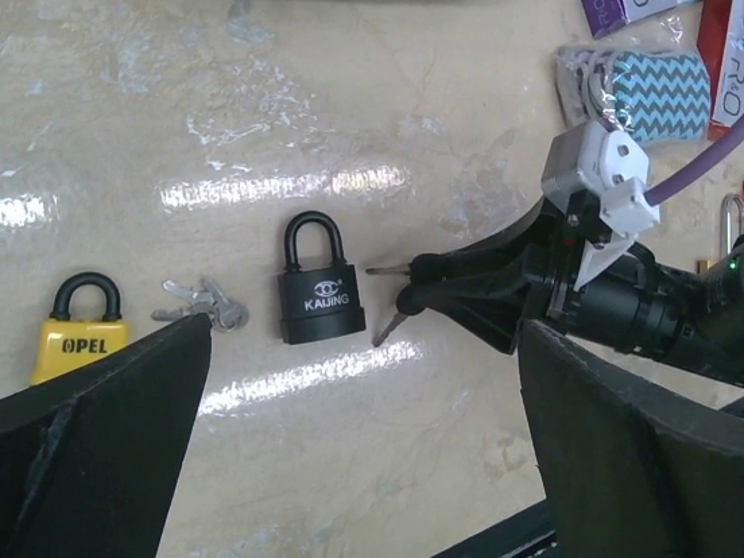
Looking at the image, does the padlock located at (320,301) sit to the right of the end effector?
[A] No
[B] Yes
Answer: A
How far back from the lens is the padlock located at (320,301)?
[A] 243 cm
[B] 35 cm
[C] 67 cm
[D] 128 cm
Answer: B
